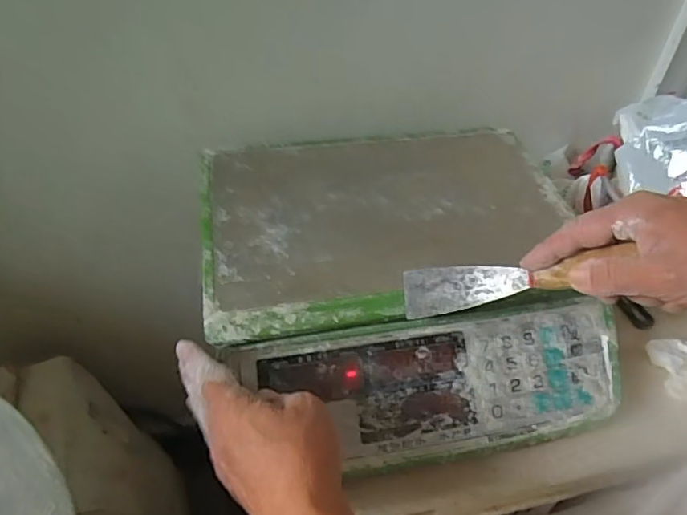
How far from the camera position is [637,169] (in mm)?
517

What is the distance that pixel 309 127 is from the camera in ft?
2.00

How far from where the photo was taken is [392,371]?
399mm

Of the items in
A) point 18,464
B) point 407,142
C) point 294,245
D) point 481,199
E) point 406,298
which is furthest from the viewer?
point 407,142

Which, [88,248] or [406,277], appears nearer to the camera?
[406,277]

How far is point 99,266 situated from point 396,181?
397 millimetres

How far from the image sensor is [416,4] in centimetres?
50.3

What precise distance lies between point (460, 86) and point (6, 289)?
22.86 inches

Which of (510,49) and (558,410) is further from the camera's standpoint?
(510,49)

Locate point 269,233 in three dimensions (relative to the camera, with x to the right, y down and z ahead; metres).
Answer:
(-0.061, -0.020, 0.442)

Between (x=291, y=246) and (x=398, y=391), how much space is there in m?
0.14

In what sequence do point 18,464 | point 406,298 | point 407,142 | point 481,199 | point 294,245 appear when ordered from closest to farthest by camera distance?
point 18,464 → point 406,298 → point 294,245 → point 481,199 → point 407,142

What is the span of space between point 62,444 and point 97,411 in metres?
0.06

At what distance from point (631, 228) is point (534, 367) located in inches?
6.09

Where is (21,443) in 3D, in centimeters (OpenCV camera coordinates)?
(-16.8, 9.7, 28.9)

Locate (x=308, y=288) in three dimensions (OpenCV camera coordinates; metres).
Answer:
(-0.026, 0.023, 0.401)

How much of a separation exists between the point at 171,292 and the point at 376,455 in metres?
0.43

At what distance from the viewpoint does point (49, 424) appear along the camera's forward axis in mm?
599

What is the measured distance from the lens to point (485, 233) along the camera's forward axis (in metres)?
0.45

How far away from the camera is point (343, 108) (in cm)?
59.6

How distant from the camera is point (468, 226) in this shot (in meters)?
0.46

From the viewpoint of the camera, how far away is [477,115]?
25.32 inches
